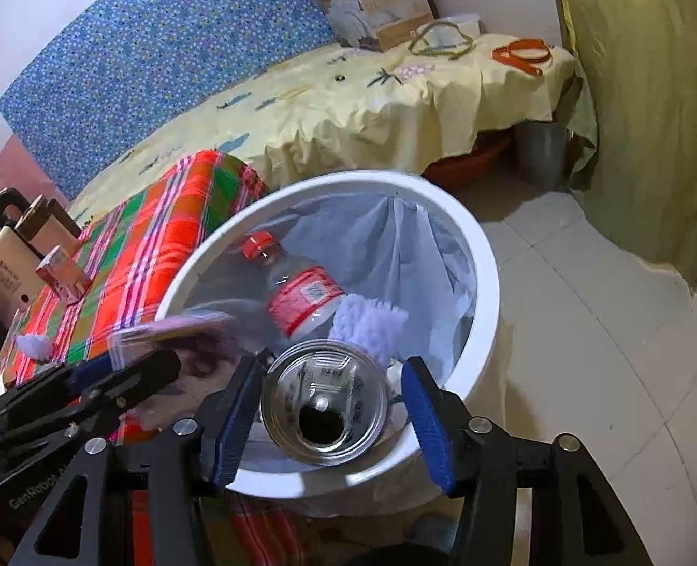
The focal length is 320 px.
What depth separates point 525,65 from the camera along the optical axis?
522 millimetres

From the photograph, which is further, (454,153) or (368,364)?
(454,153)

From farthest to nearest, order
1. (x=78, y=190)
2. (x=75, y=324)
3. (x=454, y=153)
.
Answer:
1. (x=78, y=190)
2. (x=454, y=153)
3. (x=75, y=324)

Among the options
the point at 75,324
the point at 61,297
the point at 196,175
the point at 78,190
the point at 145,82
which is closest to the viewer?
the point at 75,324

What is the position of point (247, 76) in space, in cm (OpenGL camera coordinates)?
(-45.3, 96.9, -121.3)

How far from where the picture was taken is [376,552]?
0.18m

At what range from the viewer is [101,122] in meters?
1.05

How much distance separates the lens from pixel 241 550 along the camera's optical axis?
0.16 metres

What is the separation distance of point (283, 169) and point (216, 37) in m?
1.07

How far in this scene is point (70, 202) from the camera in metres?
1.20

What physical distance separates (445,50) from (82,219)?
1.35 metres

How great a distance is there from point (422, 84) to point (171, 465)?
2.332ft

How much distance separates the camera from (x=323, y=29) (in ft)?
3.77

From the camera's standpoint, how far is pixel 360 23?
0.91 metres

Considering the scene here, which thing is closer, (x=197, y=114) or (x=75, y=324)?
(x=75, y=324)

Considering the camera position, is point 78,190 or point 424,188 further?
point 78,190

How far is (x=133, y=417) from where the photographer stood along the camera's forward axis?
170mm

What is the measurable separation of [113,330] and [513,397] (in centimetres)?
66.8

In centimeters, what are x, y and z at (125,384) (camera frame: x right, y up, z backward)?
(-9.7, -4.5, -11.0)

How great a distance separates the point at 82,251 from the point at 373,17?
1.16 meters

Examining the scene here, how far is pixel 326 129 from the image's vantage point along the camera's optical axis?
576mm

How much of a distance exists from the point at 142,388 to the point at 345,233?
0.21 metres

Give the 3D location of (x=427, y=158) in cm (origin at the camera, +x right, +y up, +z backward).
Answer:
(17.5, 27.0, -64.2)
